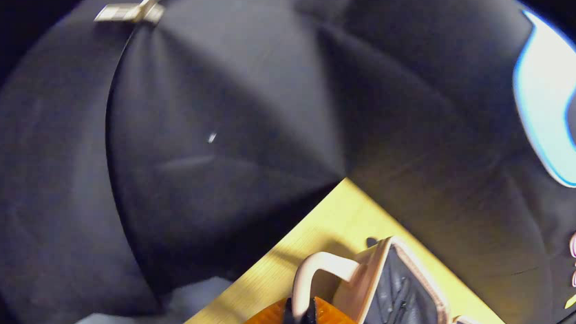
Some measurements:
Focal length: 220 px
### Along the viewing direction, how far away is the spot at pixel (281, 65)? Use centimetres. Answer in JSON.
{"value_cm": 29.9}

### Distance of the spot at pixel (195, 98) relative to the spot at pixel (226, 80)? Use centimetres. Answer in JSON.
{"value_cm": 5.2}

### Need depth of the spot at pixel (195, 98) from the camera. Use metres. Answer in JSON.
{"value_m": 0.283}

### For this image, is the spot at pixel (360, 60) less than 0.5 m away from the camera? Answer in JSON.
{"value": true}

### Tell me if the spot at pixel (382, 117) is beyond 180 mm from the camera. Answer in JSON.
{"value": true}

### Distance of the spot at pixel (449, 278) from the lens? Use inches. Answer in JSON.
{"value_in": 12.4}

